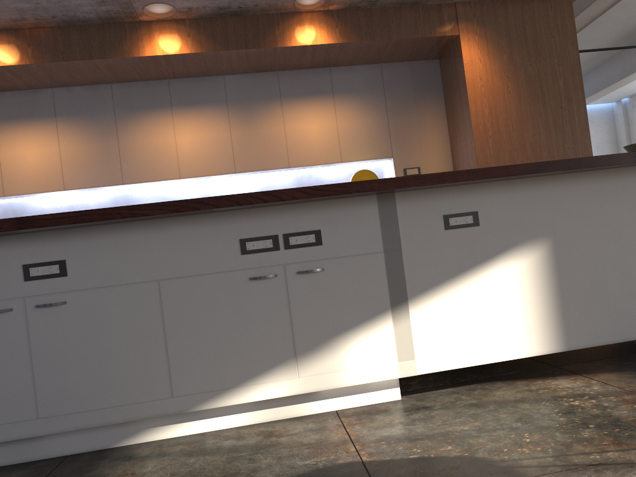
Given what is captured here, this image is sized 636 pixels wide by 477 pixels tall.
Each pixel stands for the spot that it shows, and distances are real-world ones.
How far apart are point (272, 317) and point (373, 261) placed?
49 centimetres

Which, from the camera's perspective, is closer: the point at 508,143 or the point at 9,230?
the point at 9,230

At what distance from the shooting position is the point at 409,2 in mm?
4608

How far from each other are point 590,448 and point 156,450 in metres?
1.56

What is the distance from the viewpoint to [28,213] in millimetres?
4900

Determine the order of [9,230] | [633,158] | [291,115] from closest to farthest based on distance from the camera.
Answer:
[9,230] → [633,158] → [291,115]

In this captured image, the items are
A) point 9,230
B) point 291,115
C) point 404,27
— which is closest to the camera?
point 9,230

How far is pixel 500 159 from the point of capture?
15.5ft

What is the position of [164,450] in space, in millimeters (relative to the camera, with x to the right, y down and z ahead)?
(-683, 775, 2130)

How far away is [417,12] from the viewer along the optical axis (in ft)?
15.3

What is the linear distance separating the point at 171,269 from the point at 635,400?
185cm

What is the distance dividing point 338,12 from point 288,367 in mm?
3352

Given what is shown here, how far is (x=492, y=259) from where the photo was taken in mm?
2463

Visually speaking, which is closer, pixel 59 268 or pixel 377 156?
pixel 59 268

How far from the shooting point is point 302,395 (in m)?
2.38

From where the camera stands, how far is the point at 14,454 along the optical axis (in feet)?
7.24

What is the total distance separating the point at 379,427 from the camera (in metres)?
2.08

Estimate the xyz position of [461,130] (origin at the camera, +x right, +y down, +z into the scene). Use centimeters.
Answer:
(107, -108, 493)

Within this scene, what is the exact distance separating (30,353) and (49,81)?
325 cm

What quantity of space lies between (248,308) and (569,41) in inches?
160

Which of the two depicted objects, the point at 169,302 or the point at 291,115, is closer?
the point at 169,302

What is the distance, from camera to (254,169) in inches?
196

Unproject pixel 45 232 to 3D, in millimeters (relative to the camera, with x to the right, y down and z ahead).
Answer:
(-1184, -72, 2196)
